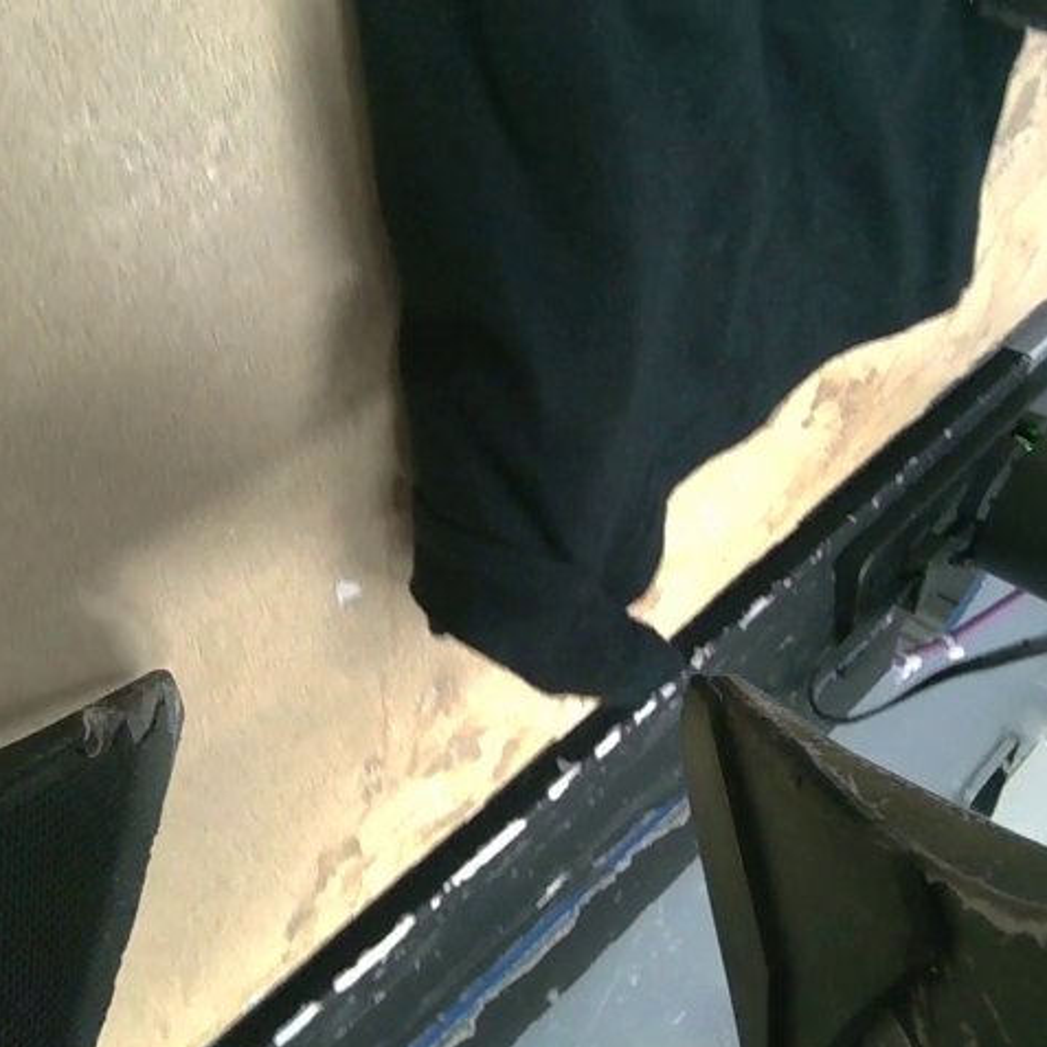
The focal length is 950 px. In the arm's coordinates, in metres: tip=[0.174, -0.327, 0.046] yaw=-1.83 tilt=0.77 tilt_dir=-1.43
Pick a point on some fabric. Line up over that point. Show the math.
Fabric: pixel (681, 170)
Going straight down, the gripper lands at: (314, 588)
Error right in the picture ≈ 0.062 m
Error up in the picture ≈ 0.069 m
Picture right, in the arm's axes = (cos(yaw), sin(yaw)) = (cos(-1.83), sin(-1.83)) = (-0.256, -0.967)
Picture up, in the arm's axes = (-sin(yaw), cos(yaw)) = (0.967, -0.256)
Move = error right × picture right + error up × picture up = 0.062 × (-0.256, -0.967) + 0.069 × (0.967, -0.256) = (0.051, -0.078) m
Goal = tip + move = (0.174, -0.327) + (0.051, -0.078) = (0.225, -0.405) m
Distance to move = √(0.051² + (-0.078)²) = 0.093 m
Already lined up (within 0.02 m)? 0.093 ≥ 0.02, so no
